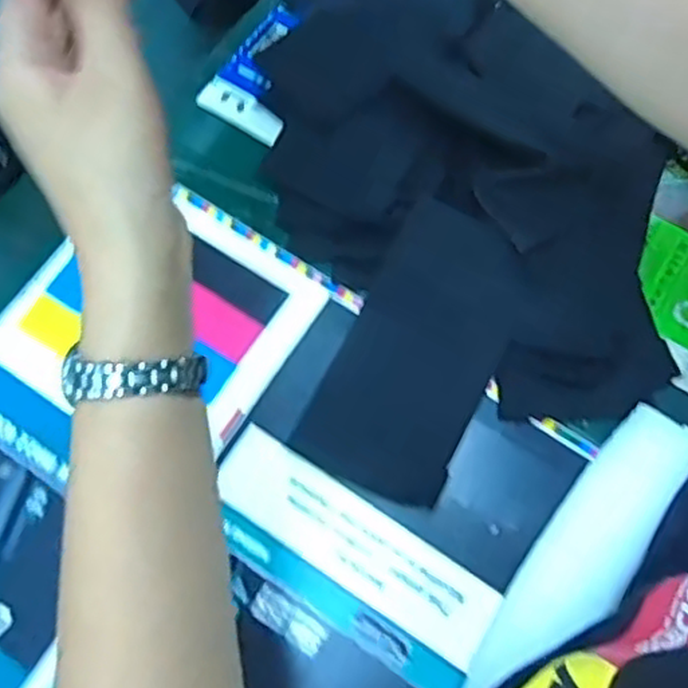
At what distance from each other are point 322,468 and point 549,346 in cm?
14.7

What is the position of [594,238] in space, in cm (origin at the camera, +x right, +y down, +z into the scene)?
(14.7, -6.3, 43.0)

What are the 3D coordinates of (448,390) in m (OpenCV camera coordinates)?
(0.061, 0.026, 0.434)

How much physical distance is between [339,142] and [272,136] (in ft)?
0.169

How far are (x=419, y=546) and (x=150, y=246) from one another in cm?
22.2

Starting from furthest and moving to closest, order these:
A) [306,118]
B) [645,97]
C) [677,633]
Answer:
[306,118] → [645,97] → [677,633]

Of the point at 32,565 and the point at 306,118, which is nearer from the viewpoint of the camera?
the point at 32,565

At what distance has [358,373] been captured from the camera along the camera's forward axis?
1.446 feet

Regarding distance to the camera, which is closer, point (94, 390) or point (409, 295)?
point (94, 390)

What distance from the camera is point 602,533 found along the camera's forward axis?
0.354 meters

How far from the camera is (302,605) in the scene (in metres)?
0.405

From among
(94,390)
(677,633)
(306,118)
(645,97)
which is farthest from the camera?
(306,118)

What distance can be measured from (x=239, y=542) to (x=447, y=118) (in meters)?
0.270

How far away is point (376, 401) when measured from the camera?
435 millimetres

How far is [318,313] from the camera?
0.450 m

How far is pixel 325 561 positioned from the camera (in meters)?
0.410

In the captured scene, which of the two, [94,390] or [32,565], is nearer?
[94,390]

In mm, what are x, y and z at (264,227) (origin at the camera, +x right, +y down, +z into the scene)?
(-49, -73, 464)

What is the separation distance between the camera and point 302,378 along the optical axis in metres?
0.442

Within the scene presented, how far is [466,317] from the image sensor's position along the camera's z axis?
44.1 cm

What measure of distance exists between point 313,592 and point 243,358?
0.133 m

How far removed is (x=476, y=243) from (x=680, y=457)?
0.554 feet

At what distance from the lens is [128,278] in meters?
0.280
